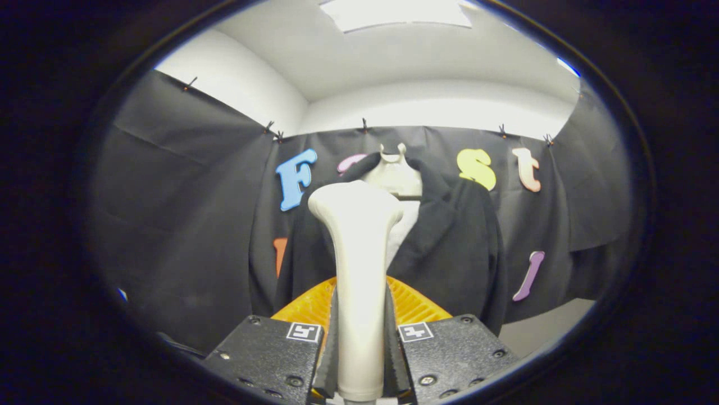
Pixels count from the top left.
For this image, determine the depth of the steamer near (359, 270). Give it in m.
Answer:
Seen from the camera, the steamer near (359, 270) lies at a depth of 0.111 m.
Depth estimate for the jacket near (455, 248), please. Give it in m.
Answer:
From the lens, the jacket near (455, 248) is about 0.234 m away.
Guess how far the point at (464, 129) is from the lens. Give it in m.
Answer:
Relative to the camera, the point at (464, 129) sits at a depth of 0.779 m.
How far into the scene is the point at (441, 284), counting from the camera (m)?
Answer:
The camera is separated from the point at (441, 284) by 0.215 m.
